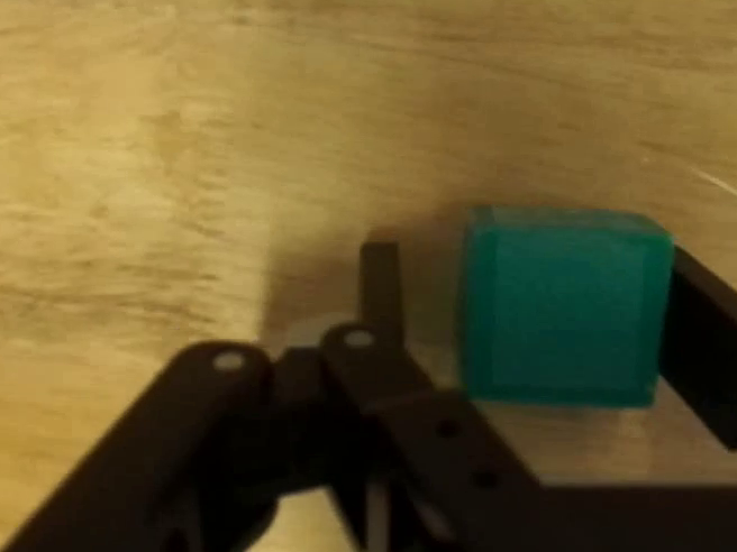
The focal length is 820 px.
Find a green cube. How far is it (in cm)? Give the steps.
Location: (564, 266)
Opposite edges: (460, 299), (664, 313)
Apparent size = sqrt((664 - 460)**2 + (313 - 299)**2) = 204 px
True size ~ 3.5 cm
Distance = focal length * true size / apparent size = 820 * 3.5 / 204 = 14.1 cm
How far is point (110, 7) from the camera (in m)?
0.166
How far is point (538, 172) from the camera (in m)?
0.164
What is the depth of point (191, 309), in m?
0.175
